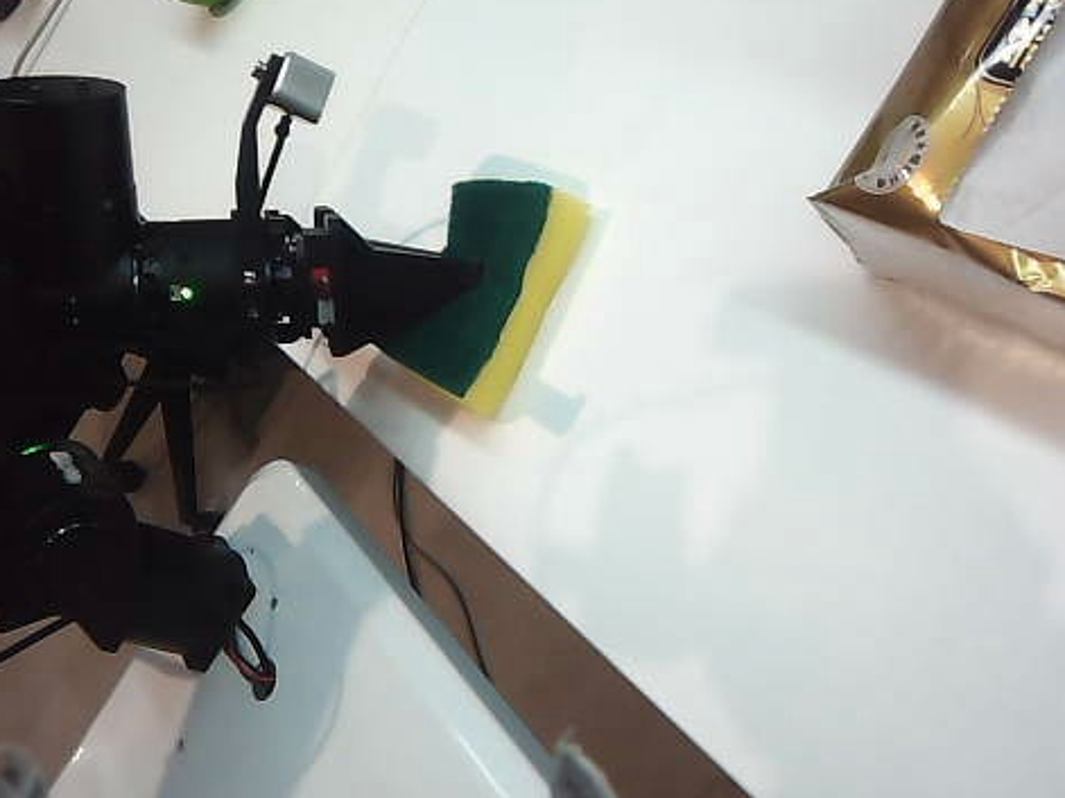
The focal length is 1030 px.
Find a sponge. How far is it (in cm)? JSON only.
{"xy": [498, 288], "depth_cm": 47.1}
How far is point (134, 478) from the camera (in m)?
2.262
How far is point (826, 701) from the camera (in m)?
0.319
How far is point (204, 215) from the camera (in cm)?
74.0
